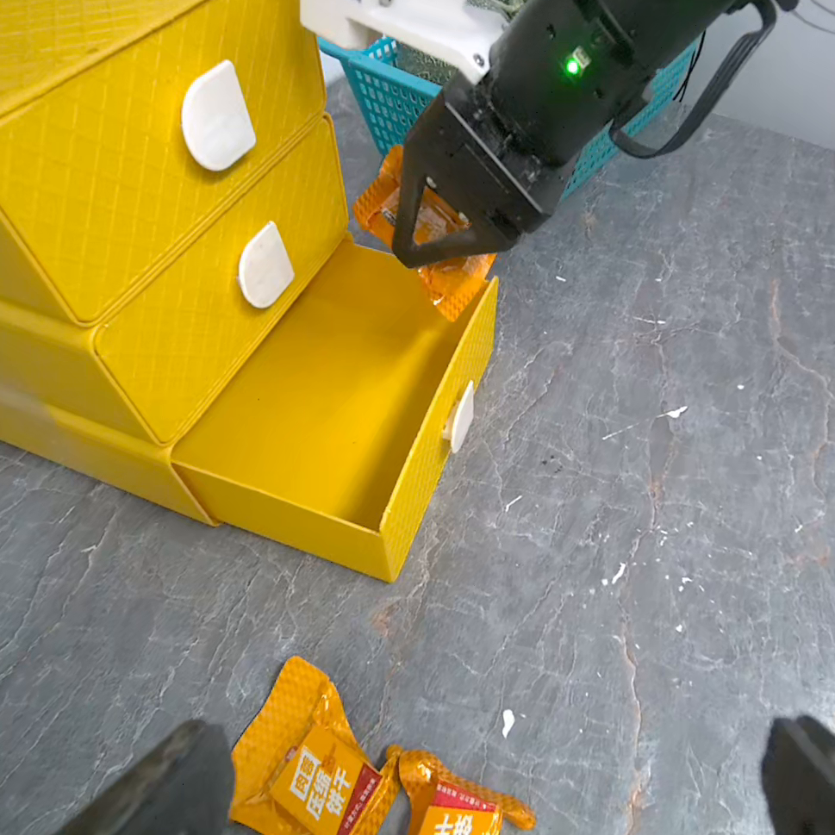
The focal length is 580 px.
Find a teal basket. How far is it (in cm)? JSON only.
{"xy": [393, 95], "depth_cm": 48.9}
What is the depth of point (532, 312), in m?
0.459
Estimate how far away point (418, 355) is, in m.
0.423
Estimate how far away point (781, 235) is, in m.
0.526
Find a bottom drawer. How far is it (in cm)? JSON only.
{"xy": [313, 454], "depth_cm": 37.0}
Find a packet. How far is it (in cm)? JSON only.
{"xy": [313, 794], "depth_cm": 25.1}
